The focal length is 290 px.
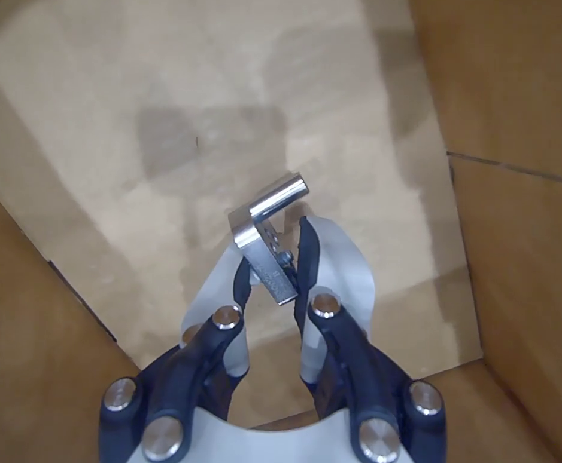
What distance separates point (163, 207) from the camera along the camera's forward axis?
5.74 inches

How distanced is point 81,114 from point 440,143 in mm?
167

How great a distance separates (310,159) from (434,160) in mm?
60

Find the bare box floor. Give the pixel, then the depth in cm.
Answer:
(167, 135), 13.3 cm

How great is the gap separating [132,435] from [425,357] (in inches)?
7.18

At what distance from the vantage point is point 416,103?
0.419 ft

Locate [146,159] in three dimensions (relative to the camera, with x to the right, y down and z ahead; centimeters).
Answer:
(-6.5, -3.4, 13.7)

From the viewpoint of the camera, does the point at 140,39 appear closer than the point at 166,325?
Yes

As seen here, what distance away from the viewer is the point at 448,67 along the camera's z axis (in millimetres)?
107

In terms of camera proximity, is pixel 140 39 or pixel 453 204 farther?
pixel 453 204

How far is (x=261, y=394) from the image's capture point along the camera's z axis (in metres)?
0.20

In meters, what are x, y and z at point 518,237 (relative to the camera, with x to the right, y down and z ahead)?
(0.093, 0.002, 0.108)

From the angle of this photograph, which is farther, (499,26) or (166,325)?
(166,325)

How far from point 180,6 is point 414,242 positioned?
153mm

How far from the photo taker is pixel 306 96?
0.415 ft

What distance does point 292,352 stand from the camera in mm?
181

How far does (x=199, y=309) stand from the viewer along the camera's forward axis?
0.306 feet

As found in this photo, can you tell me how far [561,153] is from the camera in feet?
0.25
